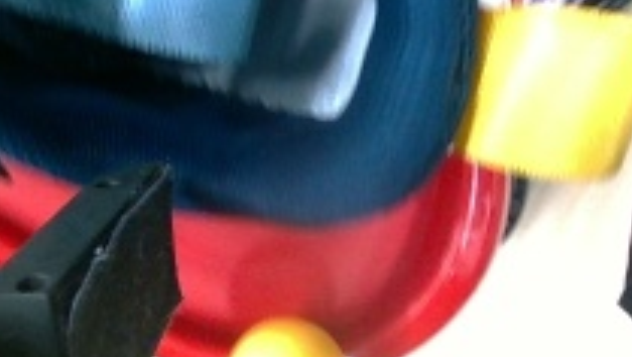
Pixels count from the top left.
Query: Between the point at x=74, y=228 and the point at x=207, y=298, which is at greater depth?
Result: the point at x=207, y=298
Query: The point at x=470, y=310 from the point at x=1, y=298, distance? A rough figure will do.
Result: about 18 inches
Query: What's the length of the vector from the point at x=74, y=228 to the point at x=207, y=298? A rough figure will do.
Result: about 4 inches
Query: I need the actual distance from the point at x=10, y=310 to the point at x=476, y=352, not the on-screen one. A rough figure will do.
Result: about 18 inches
Query: Which is nearer in depth, the point at x=470, y=310 or the point at x=1, y=298?
Result: the point at x=1, y=298
Query: What's the range from the camera to the point at x=46, y=337? A rough figure will do.
Result: about 3 inches
Query: Find the depth of the point at x=476, y=352. A rough figure will do.
Result: about 19 inches
